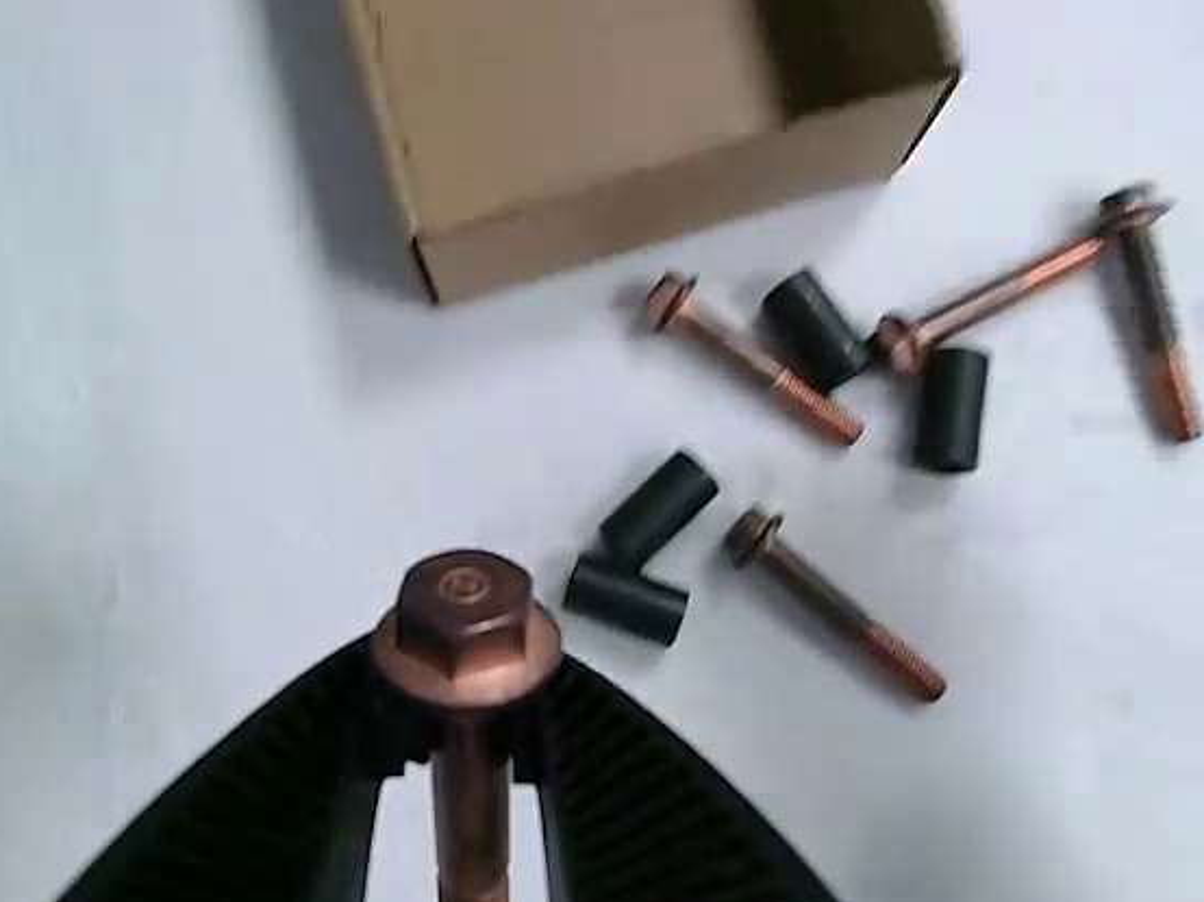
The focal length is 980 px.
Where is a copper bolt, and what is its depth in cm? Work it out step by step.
Location: (674, 309)
Edge pixels: (652, 290), (861, 423)
Span in the image = sqrt((861 - 652)^2 + (423 - 290)^2) = 248 px
Actual span: about 7.1 cm
Distance = focal length * actual span / span in the image = 980 * 7.1 / 248 = 28.1 cm
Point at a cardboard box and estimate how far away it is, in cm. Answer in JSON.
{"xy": [563, 129], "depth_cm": 29.3}
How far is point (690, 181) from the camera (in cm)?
25.5
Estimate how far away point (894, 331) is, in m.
0.28
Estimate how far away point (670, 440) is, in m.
0.28
